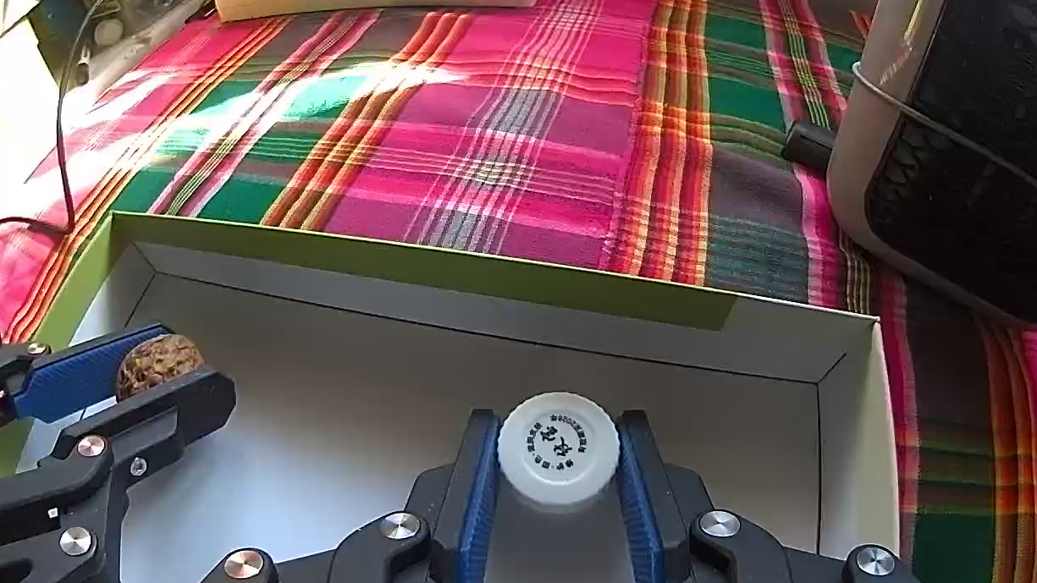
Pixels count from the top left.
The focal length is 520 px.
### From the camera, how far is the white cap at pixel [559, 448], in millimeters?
About 109 millimeters.

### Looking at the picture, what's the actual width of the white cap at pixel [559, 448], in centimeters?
About 2.6 centimeters.

